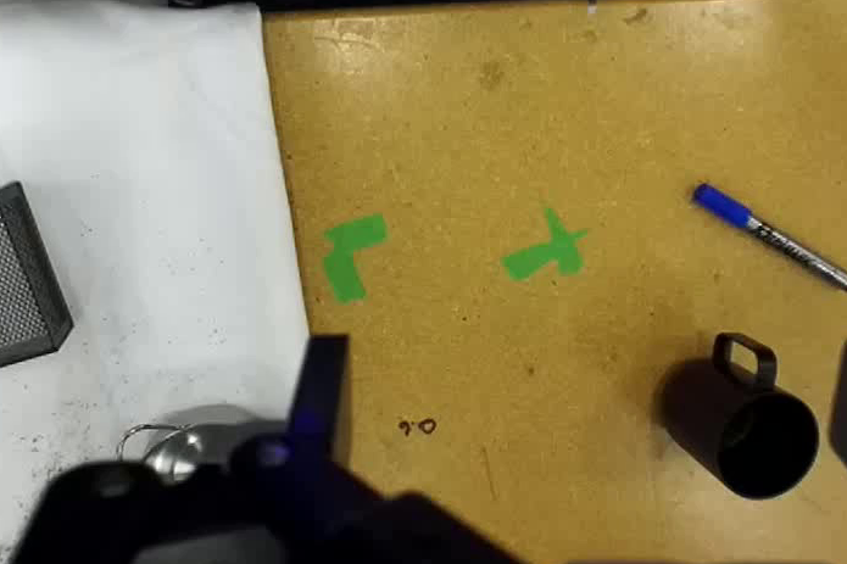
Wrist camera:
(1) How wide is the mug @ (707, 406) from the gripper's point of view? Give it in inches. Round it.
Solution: Roughly 3 inches.
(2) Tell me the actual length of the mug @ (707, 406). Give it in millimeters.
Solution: Roughly 118 millimeters.
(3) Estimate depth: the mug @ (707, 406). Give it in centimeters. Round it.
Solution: Roughly 67 centimeters.
